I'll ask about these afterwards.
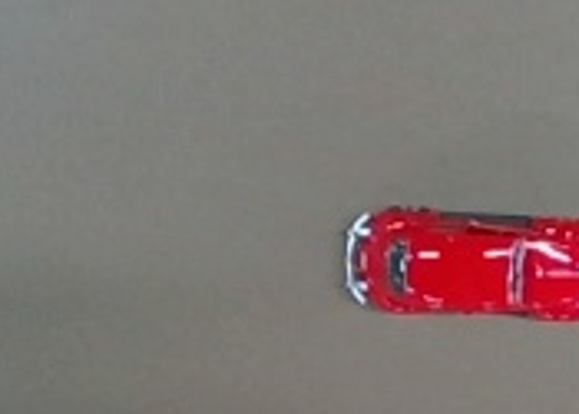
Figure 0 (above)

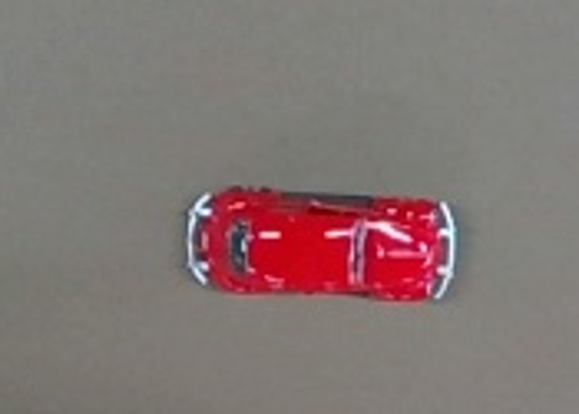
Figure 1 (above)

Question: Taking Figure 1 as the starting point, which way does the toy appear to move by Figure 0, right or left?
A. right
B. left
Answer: A

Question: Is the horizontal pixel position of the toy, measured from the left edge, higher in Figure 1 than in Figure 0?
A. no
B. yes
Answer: A

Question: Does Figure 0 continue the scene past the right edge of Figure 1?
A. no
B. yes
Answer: A

